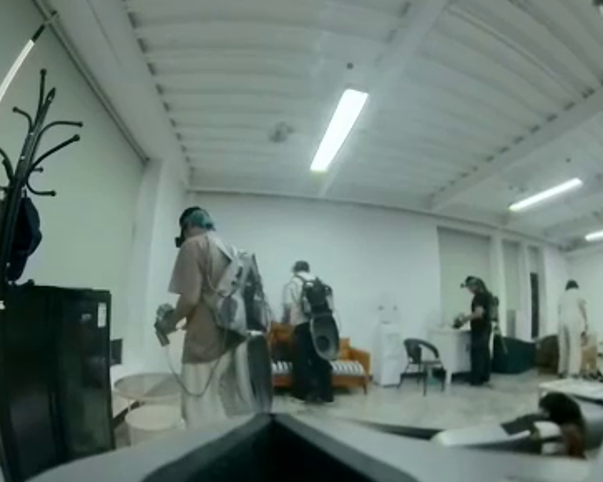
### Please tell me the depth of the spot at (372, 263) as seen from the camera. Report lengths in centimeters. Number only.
371.0

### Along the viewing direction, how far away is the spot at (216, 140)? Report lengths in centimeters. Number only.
279.3

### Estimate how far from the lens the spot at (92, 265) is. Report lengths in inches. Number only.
59.6

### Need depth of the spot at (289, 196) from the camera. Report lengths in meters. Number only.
3.725

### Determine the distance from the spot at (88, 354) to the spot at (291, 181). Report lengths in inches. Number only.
131.0

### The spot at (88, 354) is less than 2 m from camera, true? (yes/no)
Yes.

